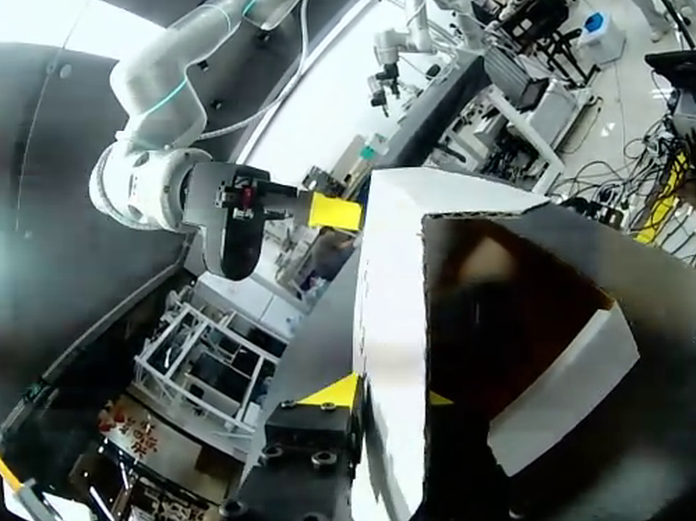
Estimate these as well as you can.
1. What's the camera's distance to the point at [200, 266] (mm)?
4898
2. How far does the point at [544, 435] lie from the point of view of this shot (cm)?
7.9
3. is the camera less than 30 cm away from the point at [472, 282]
yes
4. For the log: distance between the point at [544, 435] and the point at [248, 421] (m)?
3.224
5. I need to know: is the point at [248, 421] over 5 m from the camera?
no
